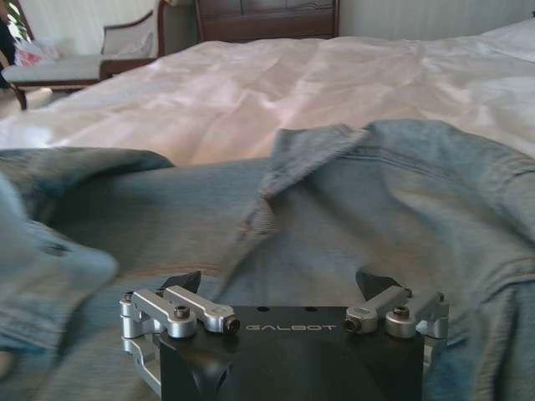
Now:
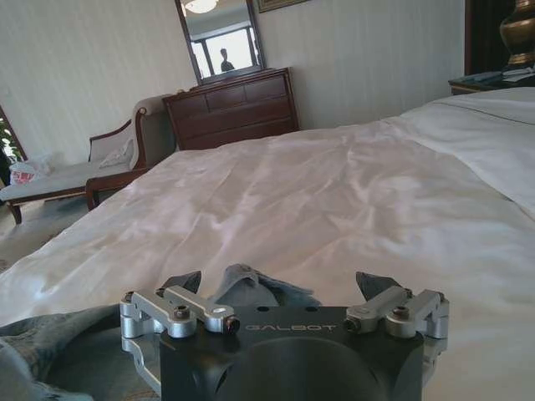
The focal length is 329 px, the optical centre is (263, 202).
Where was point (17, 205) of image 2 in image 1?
[23, 90]
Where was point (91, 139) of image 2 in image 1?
[106, 29]
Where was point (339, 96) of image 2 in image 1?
[389, 21]
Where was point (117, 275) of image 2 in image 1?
[143, 136]
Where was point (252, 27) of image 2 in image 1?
out of view
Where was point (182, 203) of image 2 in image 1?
[222, 80]
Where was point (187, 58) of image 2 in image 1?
out of view
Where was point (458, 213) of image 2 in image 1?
out of view
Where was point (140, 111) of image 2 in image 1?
[164, 0]
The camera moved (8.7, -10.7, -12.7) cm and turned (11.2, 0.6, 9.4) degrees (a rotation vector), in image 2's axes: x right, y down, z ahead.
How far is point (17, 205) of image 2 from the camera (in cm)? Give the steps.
Same point in image 1: (23, 90)
Lens distortion: small
Without the rotation = (23, 90) rotated by (-11.2, -0.6, -9.4) degrees = (17, 196)
Parallax in y = 196 − 205 = -9 px, too small to triangulate
Depth by eye ≈ 348.0 cm
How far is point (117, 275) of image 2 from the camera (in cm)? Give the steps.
Same point in image 1: (143, 136)
Lens distortion: small
Without the rotation = (143, 136) rotated by (-11.2, -0.6, -9.4) degrees = (137, 221)
Parallax in y = 221 − 275 = -54 px
Pixels from centre = 221 − 202 = 19 px
Depth = (focal length × move down − pixels from centre × move ahead) / parallax = (329 × (-10.7) − 19 × (-12.7)) / (-54) = (-3520.3 − (-241.3)) / (-54) = -3279 / (-54) = 60.7 cm
